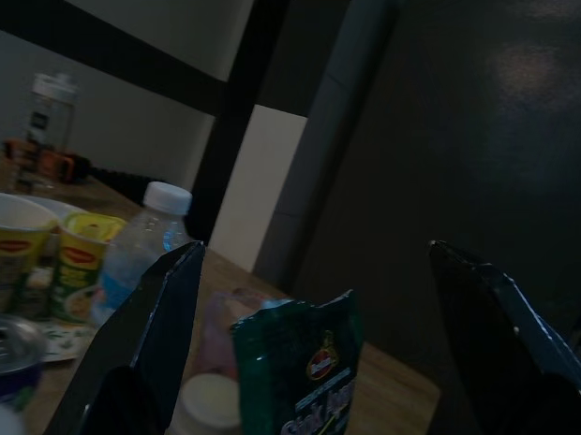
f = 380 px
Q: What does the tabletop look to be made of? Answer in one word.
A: Wood
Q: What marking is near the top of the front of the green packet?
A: It has a small red and gold emblem with lettering on it.
Q: Is pixel (x=307, y=81) at a shallower depth than the point at (x=299, y=377)? True or false?
A: False
Q: depth check: the white cap at (x=210, y=400) vs pixel (x=420, y=412), which is farther
A: Pixel (x=420, y=412)
Q: Estimate how far from the lens pixel (x=92, y=224) is. A rough figure will do.
A: 40 cm
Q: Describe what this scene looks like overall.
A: A dimly lit wooden table holds a mix of food packets, cups, bottles and a can, seen at a tilt. Two dark gripper fingers reach in from the lower part of the view, with a green packet between them. Behind the table are a pale wall with a dark band and a large dark surface.
Q: Pixel (x=243, y=215) nearer to the lens than pixel (x=108, y=353)? True or false?
A: False
